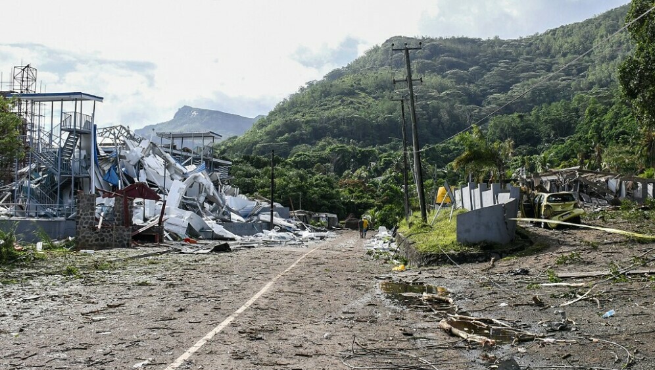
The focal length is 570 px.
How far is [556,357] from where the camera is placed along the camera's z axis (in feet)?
20.0

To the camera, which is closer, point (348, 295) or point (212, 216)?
point (348, 295)

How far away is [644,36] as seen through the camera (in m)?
23.2

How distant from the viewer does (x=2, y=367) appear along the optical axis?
559 cm

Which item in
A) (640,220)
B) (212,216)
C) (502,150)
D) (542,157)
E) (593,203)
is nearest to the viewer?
(640,220)

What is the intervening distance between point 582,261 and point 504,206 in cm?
510

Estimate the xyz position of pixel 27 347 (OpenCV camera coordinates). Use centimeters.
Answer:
(-339, 183, 648)

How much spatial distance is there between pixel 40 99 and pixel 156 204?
399 inches

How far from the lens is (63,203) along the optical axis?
38688mm

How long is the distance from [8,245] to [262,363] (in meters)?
13.9

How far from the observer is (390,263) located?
73.7 ft

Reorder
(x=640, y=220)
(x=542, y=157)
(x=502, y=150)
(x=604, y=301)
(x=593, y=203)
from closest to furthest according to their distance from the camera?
(x=604, y=301) → (x=640, y=220) → (x=593, y=203) → (x=502, y=150) → (x=542, y=157)

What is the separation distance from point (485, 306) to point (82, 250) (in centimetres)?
1957

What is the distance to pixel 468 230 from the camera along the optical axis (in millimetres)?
18641

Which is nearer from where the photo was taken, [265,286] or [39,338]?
[39,338]

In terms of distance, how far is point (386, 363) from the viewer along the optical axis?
598 cm

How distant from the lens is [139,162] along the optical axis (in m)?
46.8

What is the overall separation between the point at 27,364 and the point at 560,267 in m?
11.3

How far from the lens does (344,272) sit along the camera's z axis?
55.7ft

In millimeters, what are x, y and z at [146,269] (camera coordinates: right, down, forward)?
(-5242, 2445, 16594)

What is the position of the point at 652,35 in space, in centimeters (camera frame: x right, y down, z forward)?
(1297, -594, 2288)

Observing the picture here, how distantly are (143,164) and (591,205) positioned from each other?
33.6 m

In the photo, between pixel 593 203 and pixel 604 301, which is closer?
pixel 604 301
